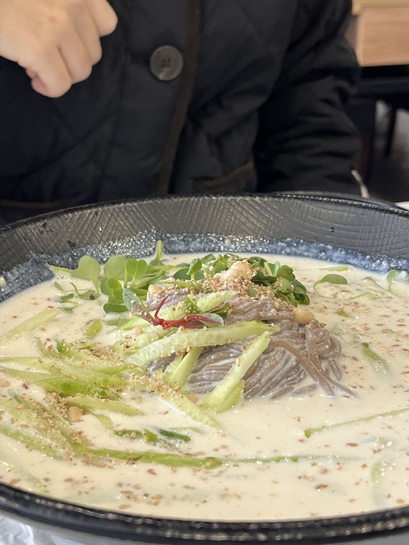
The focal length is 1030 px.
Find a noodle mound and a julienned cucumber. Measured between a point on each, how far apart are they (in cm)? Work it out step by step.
Noodle mound: at (280, 359), depth: about 45.4 cm
Julienned cucumber: at (199, 339), depth: about 44.9 cm
Offset in the image plane: about 3.7 cm
Depth offset = 45.4 - 44.9 = 0.5 cm
Straight-line distance = sqrt(offset in the image plane^2 + depth offset^2) = sqrt(3.7^2 + 0.5^2) = 3.7 cm
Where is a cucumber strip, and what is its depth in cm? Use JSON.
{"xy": [185, 459], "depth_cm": 40.1}
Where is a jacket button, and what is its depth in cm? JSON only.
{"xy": [166, 62], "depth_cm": 68.0}
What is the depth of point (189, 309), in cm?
45.8
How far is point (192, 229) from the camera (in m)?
0.615
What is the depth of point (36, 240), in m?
0.571
